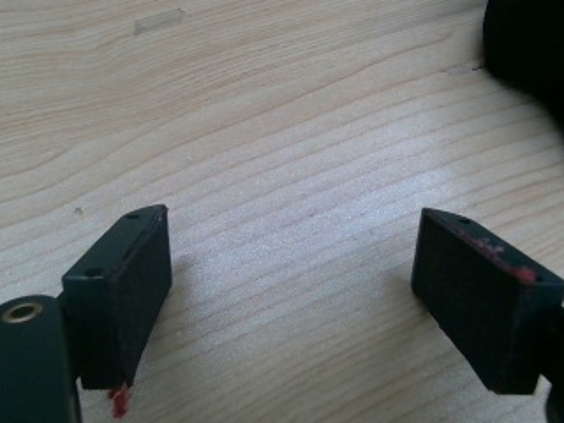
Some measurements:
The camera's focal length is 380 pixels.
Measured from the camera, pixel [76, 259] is eleven centimetres away.
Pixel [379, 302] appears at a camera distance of eleven centimetres.
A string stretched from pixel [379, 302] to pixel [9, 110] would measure fourteen centimetres.
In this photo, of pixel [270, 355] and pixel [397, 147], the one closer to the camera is pixel [270, 355].
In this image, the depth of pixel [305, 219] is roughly twelve centimetres.
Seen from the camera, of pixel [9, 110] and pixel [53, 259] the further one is pixel [9, 110].
